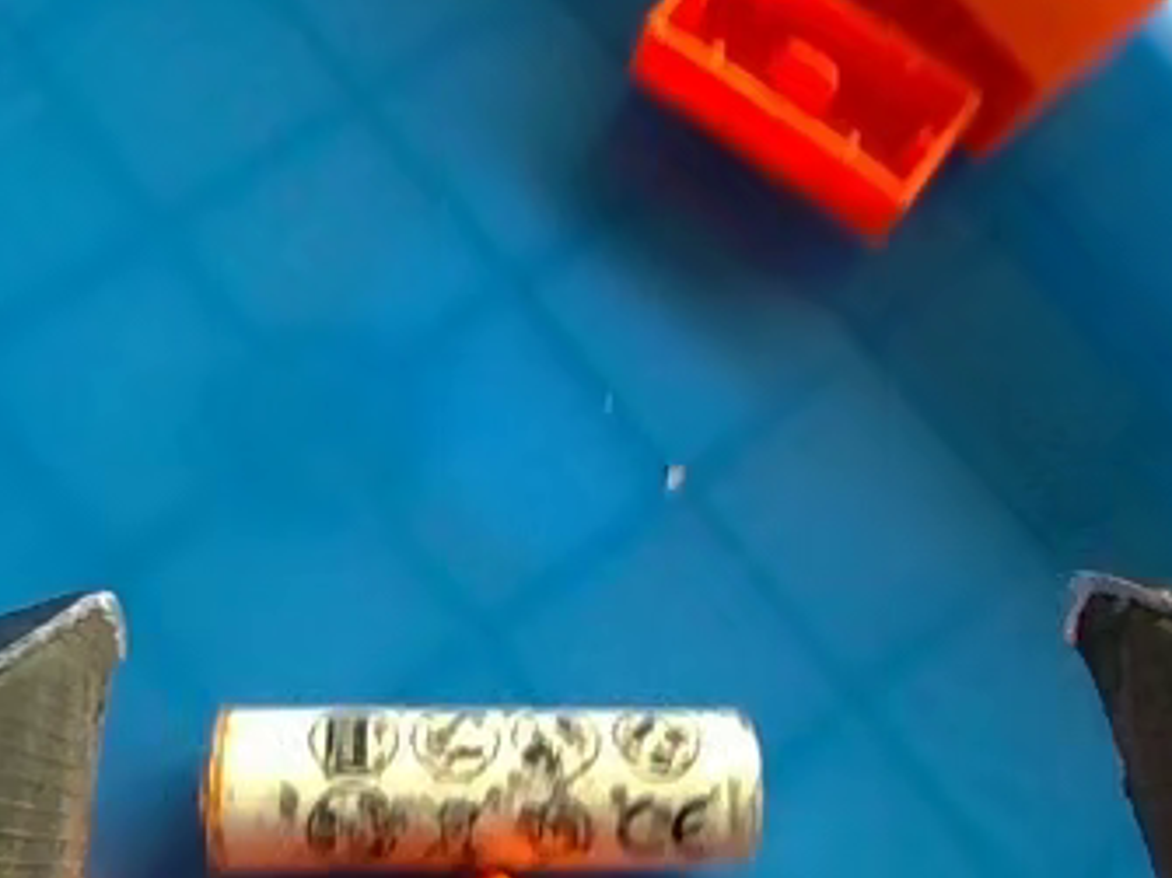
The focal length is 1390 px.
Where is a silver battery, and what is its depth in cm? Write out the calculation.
Position in the image: (484, 792)
Opposite edges: (204, 790), (764, 790)
Span in pixels = 764 - 204 = 560 px
Real span ≈ 4.7 cm
Distance from the camera = focal length · real span / span in pixels = 1390 · 4.7 / 560 = 11.7 cm
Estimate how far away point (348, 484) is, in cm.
13.4
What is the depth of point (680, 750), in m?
0.12
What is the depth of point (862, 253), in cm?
14.4
